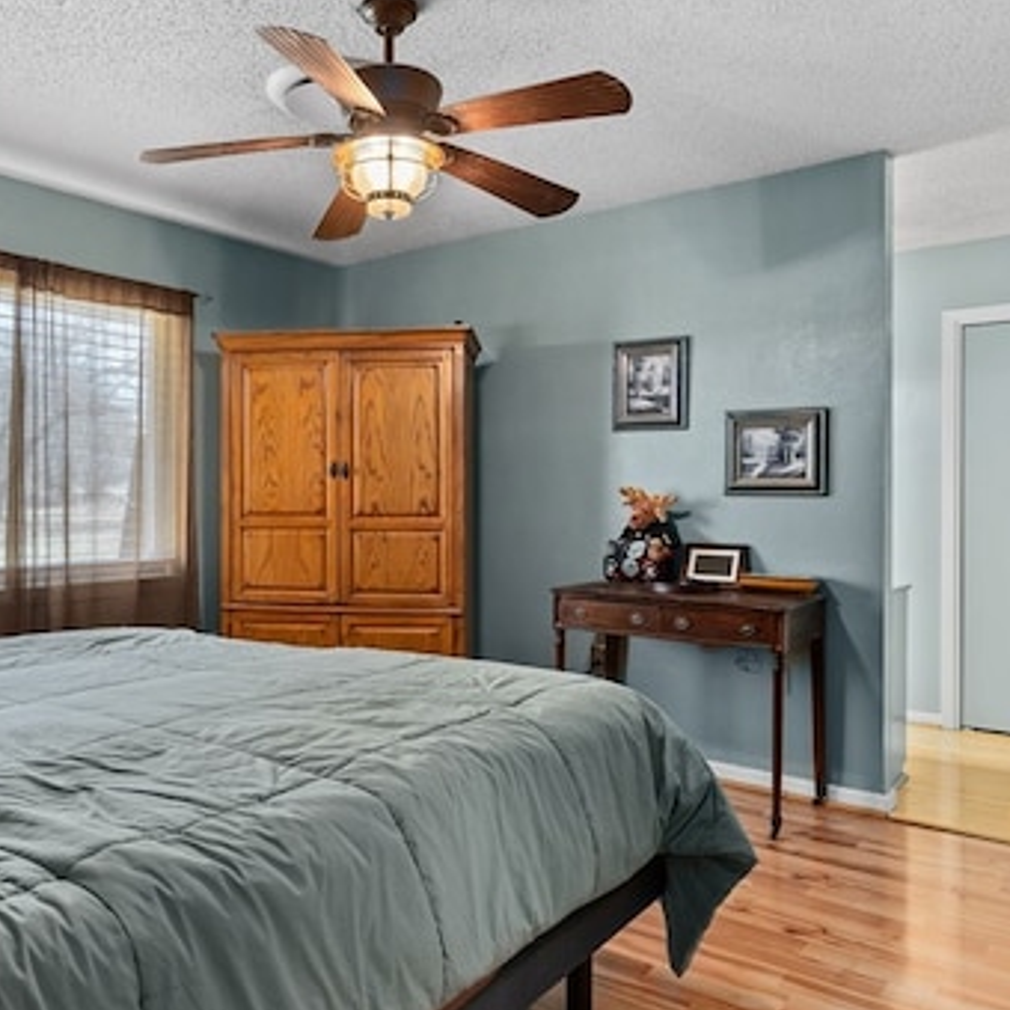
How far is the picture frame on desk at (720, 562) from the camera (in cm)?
384.0
